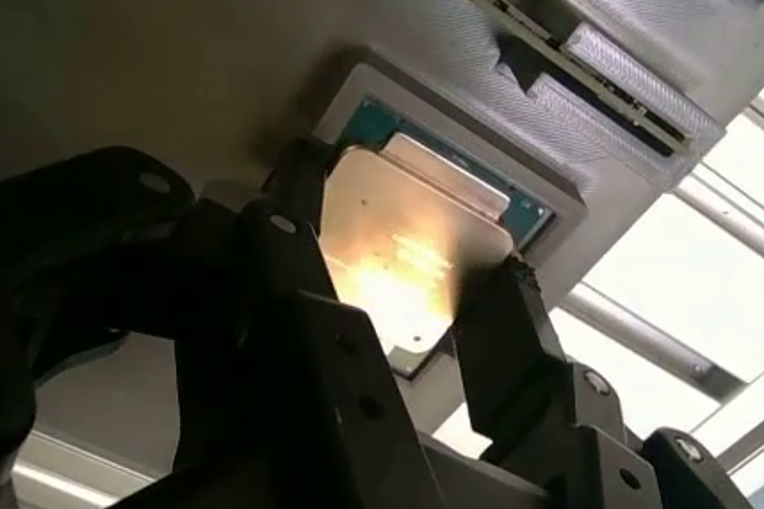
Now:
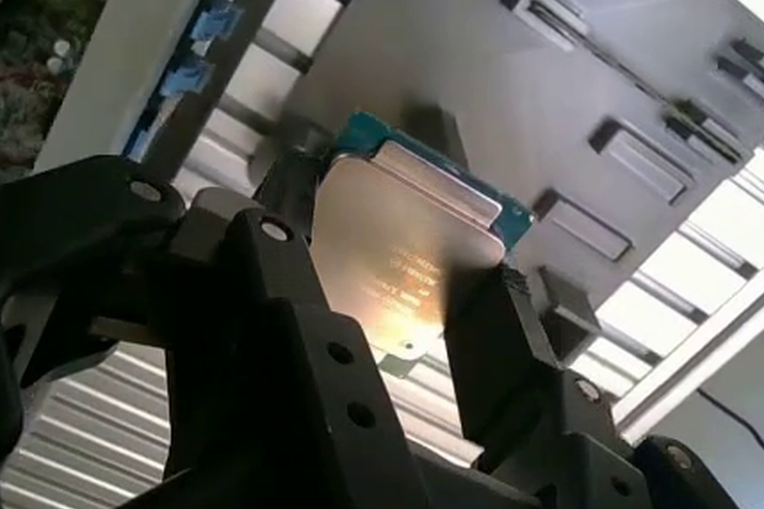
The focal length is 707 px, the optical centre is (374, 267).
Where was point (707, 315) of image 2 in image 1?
hidden
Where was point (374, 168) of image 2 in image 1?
moved
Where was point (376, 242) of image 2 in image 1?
moved
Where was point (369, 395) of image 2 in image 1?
on the gripper
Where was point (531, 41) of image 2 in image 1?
out of view
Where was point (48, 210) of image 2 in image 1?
on the gripper
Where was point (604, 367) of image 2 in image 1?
out of view
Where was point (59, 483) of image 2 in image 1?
out of view
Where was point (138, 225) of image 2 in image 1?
on the gripper
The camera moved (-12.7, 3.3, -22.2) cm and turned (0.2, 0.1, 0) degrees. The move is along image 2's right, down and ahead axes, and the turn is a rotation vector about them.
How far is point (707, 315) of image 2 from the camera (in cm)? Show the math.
Same point in image 1: hidden, so can't triangulate
Depth ≈ 43.8 cm
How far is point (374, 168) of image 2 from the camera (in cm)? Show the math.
Same point in image 1: it moved, so can't triangulate
Depth ≈ 13.4 cm
